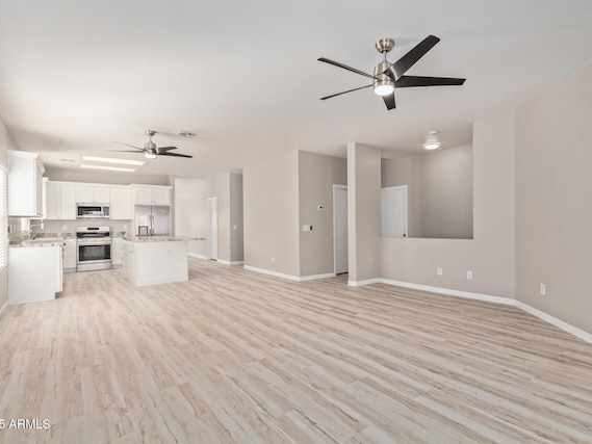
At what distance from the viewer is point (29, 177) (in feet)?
17.2

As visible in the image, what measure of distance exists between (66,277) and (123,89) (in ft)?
19.4

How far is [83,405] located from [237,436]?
1133mm

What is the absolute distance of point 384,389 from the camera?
2.31 m

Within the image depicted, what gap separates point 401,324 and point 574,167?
8.17ft

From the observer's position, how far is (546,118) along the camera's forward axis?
370 centimetres

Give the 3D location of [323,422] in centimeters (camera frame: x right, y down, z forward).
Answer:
(17, 121, 195)

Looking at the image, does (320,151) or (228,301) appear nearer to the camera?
(228,301)

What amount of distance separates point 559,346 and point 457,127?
341cm

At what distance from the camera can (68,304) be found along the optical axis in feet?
16.8

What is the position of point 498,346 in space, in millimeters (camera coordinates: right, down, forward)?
(1943, 1194, 3025)

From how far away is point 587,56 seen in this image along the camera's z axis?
289 cm

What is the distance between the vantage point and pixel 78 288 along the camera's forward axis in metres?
6.32

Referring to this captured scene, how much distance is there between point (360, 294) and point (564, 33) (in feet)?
13.4

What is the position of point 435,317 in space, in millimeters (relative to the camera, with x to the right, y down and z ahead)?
(1749, 1199, 3993)

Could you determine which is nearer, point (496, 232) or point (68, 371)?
point (68, 371)

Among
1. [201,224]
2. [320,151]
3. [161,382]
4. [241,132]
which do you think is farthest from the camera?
[201,224]

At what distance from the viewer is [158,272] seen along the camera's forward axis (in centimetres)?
660

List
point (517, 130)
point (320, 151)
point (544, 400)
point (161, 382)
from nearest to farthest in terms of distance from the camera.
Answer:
point (544, 400)
point (161, 382)
point (517, 130)
point (320, 151)

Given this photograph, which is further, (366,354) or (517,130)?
(517,130)

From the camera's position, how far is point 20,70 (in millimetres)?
3218

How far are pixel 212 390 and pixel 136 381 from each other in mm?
636

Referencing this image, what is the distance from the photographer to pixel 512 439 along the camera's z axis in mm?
1735
